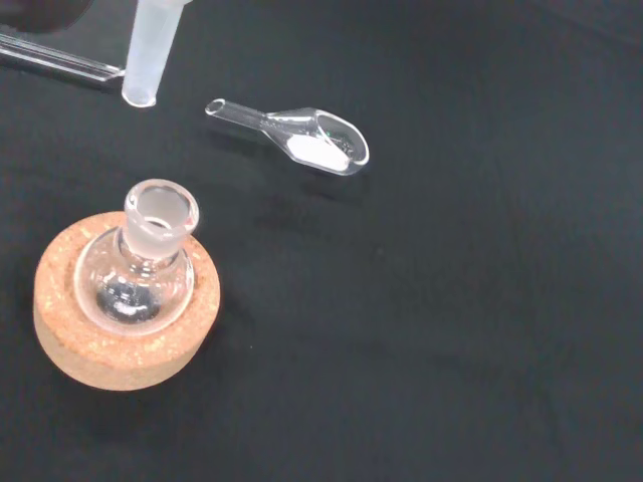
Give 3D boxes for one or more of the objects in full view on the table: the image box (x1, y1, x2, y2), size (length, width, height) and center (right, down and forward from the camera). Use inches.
glass weighing funnel: [206, 98, 370, 176]; [4.2, 1.1, 0.9]; [-0.7, -2.7, 15.3] in

